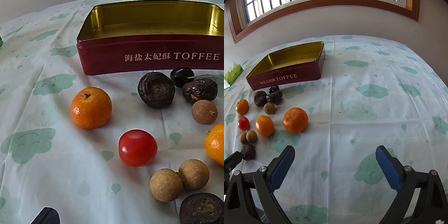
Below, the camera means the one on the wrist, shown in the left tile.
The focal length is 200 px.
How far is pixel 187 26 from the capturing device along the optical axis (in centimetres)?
35.3

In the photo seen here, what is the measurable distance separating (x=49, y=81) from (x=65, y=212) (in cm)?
18.8

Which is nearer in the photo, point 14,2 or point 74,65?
point 74,65

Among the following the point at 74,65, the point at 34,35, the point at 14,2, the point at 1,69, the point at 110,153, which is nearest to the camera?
the point at 110,153

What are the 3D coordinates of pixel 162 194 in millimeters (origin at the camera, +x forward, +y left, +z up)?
(129, -34, -57)

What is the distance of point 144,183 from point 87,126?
7.7cm

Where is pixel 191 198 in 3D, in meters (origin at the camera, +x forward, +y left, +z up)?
(0.123, -0.055, -0.060)

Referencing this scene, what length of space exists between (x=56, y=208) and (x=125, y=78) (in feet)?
0.553

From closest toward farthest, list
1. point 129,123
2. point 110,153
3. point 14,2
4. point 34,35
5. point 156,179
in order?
point 156,179
point 110,153
point 129,123
point 34,35
point 14,2

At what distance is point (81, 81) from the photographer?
26.0 cm

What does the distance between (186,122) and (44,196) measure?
0.492 ft

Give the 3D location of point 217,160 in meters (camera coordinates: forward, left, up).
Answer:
(0.142, -0.084, -0.037)

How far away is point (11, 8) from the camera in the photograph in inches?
28.26

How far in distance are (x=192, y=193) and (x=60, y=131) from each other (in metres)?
0.142

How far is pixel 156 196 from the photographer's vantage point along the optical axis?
13.3cm

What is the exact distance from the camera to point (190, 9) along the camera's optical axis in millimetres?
339

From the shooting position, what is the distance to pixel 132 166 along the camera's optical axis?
0.163 m

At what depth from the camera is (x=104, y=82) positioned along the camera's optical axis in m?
0.250

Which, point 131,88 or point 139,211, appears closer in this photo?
point 139,211

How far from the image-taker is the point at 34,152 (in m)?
0.193

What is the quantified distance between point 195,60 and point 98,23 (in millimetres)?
222

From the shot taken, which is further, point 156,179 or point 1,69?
point 1,69

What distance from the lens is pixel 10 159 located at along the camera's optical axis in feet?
0.633
